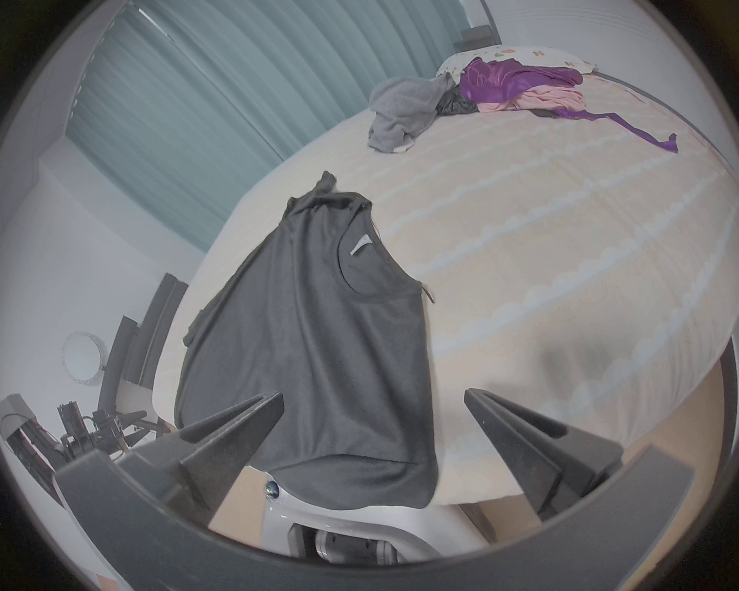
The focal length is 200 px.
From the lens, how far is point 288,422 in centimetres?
17.3

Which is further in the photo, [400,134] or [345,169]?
[345,169]

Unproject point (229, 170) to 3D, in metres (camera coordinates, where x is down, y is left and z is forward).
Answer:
(-1.079, 1.204, 1.316)

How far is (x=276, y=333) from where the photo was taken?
24.1 centimetres

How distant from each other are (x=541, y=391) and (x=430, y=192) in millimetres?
240

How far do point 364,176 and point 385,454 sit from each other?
0.412 m

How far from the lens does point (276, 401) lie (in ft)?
0.274

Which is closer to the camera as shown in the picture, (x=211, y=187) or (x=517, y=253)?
(x=517, y=253)

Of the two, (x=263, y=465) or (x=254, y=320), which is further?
(x=254, y=320)

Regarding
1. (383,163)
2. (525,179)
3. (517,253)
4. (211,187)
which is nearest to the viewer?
(517,253)

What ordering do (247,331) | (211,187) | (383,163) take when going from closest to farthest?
(247,331)
(383,163)
(211,187)

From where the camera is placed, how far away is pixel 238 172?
4.430ft

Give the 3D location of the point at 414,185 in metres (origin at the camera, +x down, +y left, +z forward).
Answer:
(-0.157, -0.064, 0.258)

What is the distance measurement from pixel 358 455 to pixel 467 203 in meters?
0.265

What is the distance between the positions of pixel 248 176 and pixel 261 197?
1.030 metres

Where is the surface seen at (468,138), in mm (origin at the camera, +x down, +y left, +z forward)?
(-265, -168, 259)

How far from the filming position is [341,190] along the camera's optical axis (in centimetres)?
36.0

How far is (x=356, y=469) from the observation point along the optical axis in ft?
0.411

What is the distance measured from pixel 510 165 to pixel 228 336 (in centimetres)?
50.5

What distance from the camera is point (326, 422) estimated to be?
156 mm

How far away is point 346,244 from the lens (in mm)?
263

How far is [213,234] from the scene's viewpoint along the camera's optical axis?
6.084ft

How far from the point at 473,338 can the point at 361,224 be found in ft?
0.663
